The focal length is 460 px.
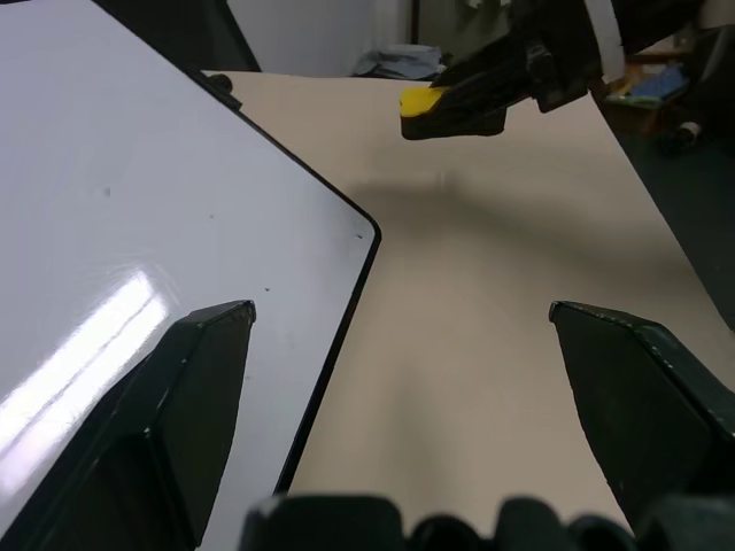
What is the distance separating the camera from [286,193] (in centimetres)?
23.0

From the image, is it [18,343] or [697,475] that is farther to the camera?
[18,343]

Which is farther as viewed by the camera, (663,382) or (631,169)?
(631,169)

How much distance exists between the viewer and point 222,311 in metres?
0.090

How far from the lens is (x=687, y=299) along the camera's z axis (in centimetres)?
24.2

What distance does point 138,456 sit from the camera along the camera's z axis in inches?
2.29

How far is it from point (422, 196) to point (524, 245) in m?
0.079

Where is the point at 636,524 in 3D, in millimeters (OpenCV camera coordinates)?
(44, 40, 72)

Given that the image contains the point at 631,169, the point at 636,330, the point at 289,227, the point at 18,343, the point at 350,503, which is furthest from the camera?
the point at 631,169

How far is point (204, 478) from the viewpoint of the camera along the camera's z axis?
0.072m

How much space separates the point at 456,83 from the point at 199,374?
245 millimetres

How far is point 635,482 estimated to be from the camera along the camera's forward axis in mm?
73

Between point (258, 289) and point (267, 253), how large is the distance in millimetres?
21

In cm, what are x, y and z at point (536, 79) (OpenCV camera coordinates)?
(8.5, -10.0, 22.6)

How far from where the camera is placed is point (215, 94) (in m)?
0.235

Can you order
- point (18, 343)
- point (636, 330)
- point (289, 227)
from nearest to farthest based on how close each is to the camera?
point (636, 330) < point (18, 343) < point (289, 227)

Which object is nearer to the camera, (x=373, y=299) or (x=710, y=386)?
(x=710, y=386)

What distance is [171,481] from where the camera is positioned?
0.202 feet

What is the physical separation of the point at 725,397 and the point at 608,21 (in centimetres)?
19.8

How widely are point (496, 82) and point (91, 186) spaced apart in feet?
0.655

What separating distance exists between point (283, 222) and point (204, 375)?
0.149m

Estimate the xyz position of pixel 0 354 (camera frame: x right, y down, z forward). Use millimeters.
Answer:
(-96, 20, 117)

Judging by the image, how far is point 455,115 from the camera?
268 millimetres
